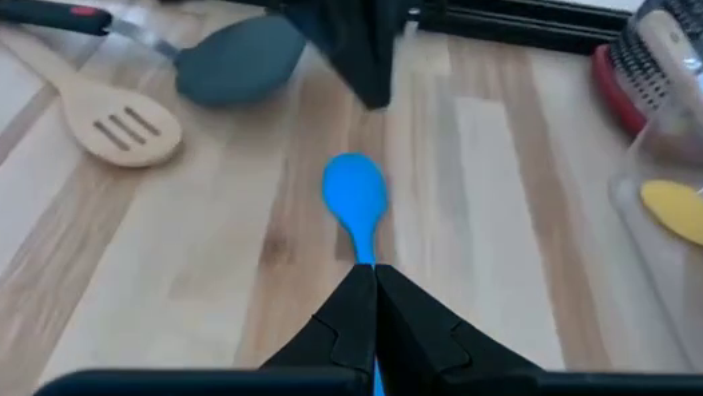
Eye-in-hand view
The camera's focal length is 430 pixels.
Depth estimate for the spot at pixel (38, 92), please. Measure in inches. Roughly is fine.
12 in

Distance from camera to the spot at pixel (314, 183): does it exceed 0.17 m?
yes

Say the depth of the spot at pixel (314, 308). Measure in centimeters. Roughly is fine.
24 cm

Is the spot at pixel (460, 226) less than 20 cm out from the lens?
no

